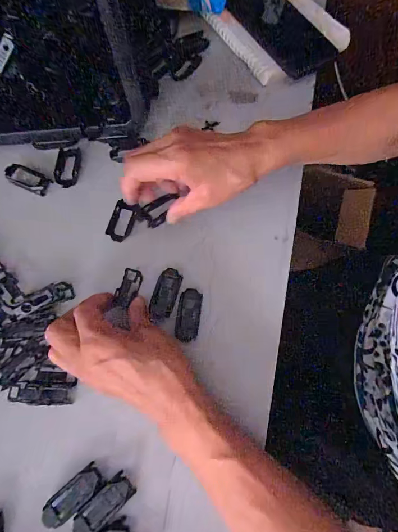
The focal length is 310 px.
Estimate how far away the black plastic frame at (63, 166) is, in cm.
35.8
